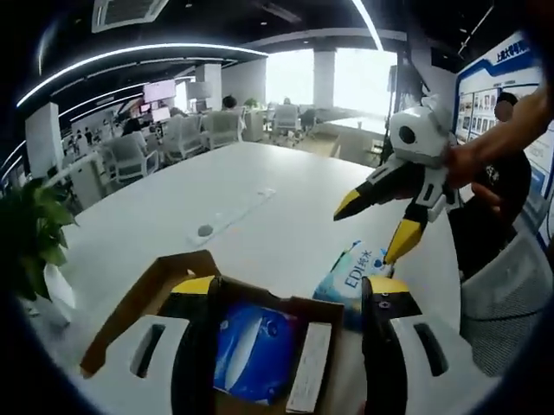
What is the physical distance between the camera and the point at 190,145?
2321 millimetres

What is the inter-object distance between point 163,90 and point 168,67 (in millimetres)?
3434

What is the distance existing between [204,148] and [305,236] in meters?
2.570

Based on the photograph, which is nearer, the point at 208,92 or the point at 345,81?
the point at 208,92

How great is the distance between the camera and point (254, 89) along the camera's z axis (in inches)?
191.39

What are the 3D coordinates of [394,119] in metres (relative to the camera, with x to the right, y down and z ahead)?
(0.134, -0.099, 0.180)

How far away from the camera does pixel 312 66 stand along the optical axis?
380.4cm

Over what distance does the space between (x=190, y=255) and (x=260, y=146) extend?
0.890 meters

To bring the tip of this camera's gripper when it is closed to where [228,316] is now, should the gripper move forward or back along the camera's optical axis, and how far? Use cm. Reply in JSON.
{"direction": "forward", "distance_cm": 6.0}

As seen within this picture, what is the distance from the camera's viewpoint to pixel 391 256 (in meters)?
0.141

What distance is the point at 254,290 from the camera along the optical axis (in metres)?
0.194

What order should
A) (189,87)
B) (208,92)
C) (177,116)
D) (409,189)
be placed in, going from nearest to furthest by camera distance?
(409,189) < (177,116) < (189,87) < (208,92)

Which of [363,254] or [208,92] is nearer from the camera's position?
[363,254]

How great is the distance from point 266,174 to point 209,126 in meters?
2.168

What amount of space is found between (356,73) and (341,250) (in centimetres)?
462.9

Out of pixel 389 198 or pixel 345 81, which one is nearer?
pixel 389 198

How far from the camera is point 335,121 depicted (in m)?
2.321

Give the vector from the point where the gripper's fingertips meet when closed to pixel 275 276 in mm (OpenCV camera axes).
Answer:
(-14, 85, 185)

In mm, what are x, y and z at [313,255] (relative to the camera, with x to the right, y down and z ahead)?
(57, 109, 351)

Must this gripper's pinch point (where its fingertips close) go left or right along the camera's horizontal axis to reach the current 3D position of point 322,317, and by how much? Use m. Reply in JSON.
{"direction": "right", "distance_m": 0.047}

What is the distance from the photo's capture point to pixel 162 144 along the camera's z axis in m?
2.163

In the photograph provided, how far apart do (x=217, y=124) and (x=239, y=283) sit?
2637mm

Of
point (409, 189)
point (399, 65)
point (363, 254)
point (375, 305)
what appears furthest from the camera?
point (399, 65)

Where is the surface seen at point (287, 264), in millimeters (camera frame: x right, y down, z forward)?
(6, 120, 333)

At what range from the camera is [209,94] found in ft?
9.990

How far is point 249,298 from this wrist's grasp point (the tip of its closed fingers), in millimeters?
112

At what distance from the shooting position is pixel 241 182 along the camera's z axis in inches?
24.51
